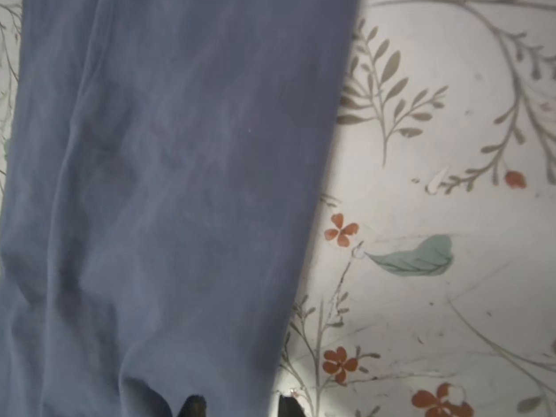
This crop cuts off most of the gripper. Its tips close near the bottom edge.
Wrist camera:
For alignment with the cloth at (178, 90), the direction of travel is left.
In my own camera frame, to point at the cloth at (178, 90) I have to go up.
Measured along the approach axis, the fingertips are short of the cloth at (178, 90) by ninety-six millimetres.
